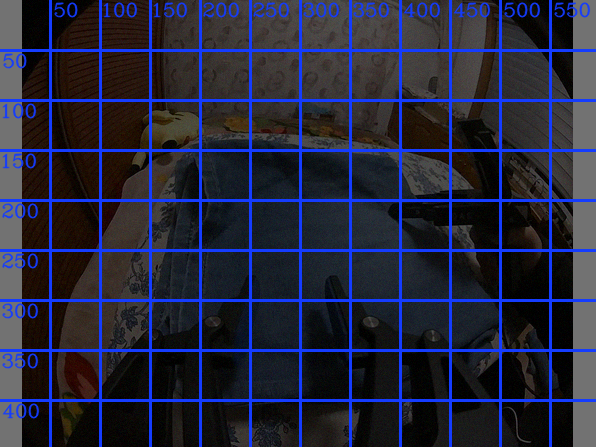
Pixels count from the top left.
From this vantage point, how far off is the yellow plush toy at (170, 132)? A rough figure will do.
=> 28 inches or so.
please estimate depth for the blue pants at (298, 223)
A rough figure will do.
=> It's roughly 7 inches from the lens.
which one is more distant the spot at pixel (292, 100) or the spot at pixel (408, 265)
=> The spot at pixel (292, 100).
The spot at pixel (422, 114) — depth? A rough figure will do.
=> Maybe 57 inches.
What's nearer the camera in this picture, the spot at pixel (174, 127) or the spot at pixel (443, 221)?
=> The nearer one is the spot at pixel (443, 221).
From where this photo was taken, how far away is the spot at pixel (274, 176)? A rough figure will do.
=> Estimated at 8 inches.
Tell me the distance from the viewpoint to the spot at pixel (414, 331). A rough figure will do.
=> Maybe 5 inches.
